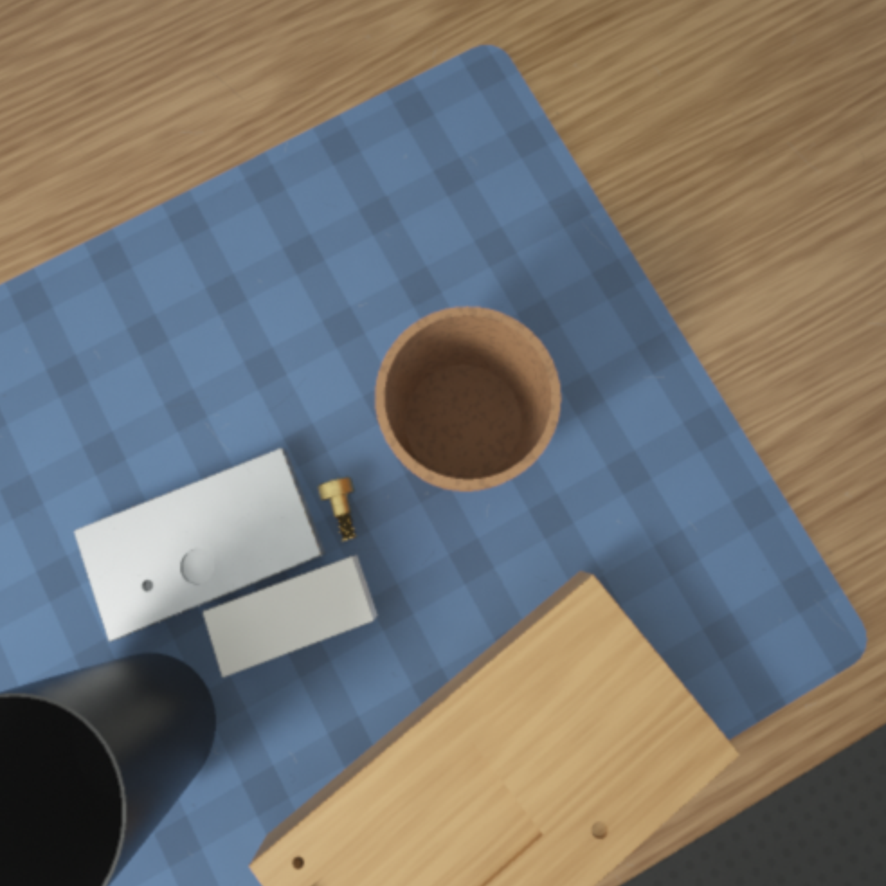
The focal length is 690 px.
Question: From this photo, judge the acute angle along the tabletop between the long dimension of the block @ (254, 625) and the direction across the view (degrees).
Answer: Approx. 20°

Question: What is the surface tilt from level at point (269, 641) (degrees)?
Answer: Approx. 0°

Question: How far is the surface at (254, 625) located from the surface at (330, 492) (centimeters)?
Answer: Approx. 7.7 centimeters

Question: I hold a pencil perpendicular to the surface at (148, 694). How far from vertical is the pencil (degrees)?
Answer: Approx. 87°

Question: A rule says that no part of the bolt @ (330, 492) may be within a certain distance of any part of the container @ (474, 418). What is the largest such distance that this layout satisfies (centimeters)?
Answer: Approx. 3.1 centimeters

